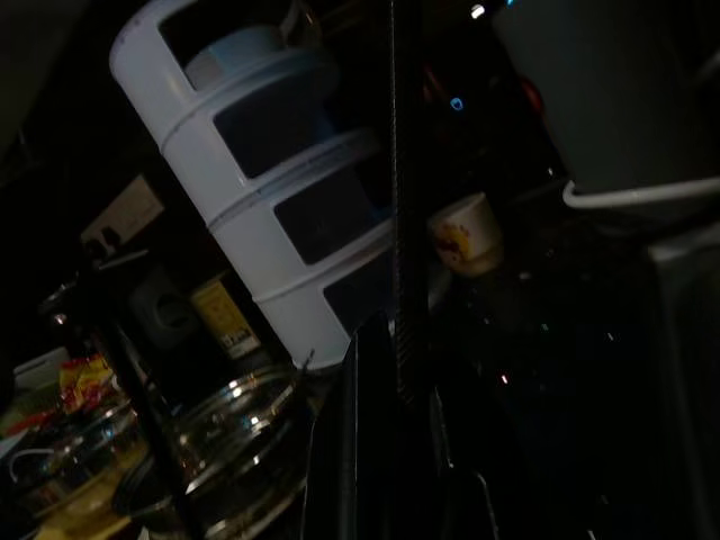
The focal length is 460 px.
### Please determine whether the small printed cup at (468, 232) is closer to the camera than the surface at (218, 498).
No

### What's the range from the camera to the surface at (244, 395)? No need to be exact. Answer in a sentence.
From the lens, the surface at (244, 395) is about 0.43 meters away.

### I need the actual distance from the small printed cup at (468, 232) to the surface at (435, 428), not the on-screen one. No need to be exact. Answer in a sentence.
The surface at (435, 428) lies at a distance from the small printed cup at (468, 232) of about 0.48 meters.

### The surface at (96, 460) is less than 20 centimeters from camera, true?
No

